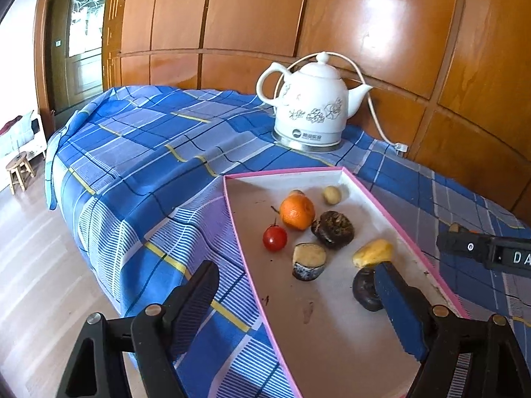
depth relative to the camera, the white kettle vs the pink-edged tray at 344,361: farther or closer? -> Farther
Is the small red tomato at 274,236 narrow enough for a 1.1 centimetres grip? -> No
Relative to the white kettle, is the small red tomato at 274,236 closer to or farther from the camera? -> Closer
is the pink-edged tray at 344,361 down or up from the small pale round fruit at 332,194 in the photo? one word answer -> Down
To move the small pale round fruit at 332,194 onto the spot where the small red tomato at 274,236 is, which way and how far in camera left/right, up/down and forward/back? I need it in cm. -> 7.2 centimetres to the left / 4.4 centimetres down / 8.6 centimetres back
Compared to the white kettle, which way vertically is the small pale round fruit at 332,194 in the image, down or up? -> Down
